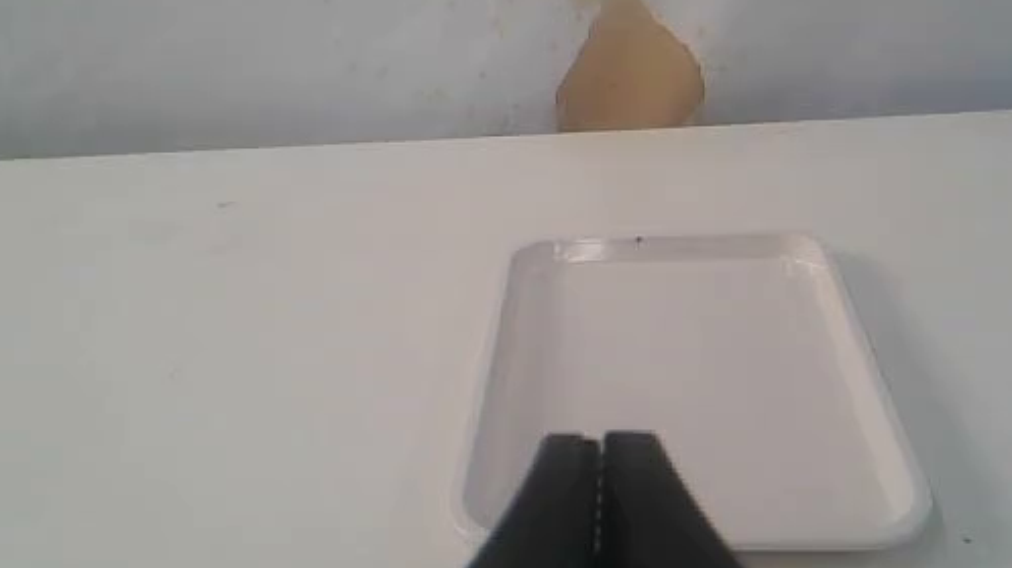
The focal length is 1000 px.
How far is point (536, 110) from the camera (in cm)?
74.1
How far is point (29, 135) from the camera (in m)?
0.751
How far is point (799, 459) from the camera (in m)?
0.405
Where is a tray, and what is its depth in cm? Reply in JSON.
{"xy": [713, 343], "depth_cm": 47.9}
